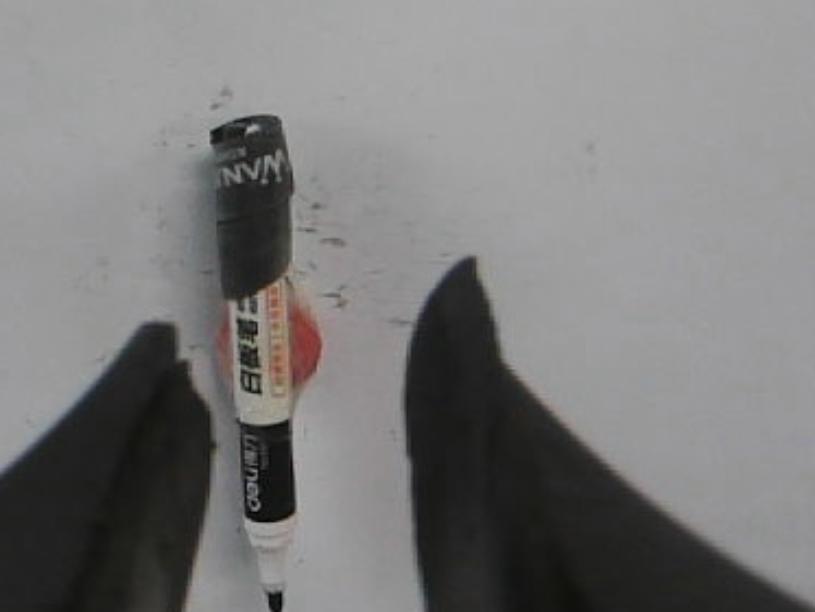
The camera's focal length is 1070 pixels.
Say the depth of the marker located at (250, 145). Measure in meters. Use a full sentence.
The marker located at (250, 145) lies at roughly 0.266 m from the camera.

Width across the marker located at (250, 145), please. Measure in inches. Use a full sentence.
Measured across, the marker located at (250, 145) comes to 0.7 in.

